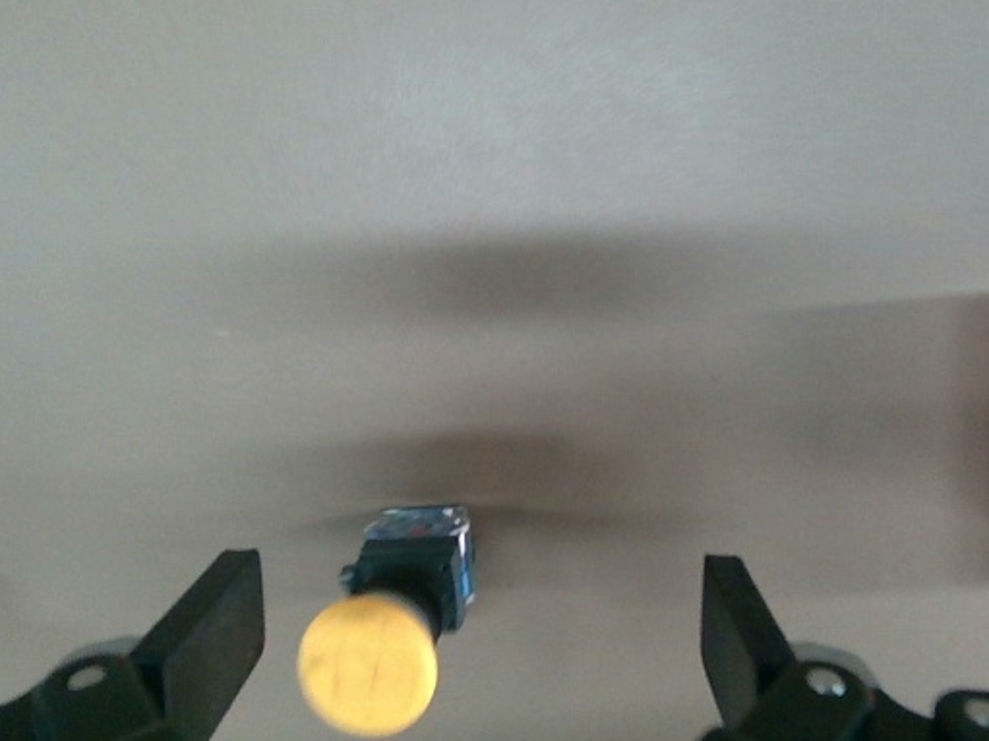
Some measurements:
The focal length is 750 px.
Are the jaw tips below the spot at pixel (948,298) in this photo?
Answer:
Yes.
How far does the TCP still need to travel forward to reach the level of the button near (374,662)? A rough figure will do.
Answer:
0.03 m.
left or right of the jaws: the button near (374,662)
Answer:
Left.
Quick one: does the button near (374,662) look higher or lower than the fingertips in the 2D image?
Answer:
Lower.
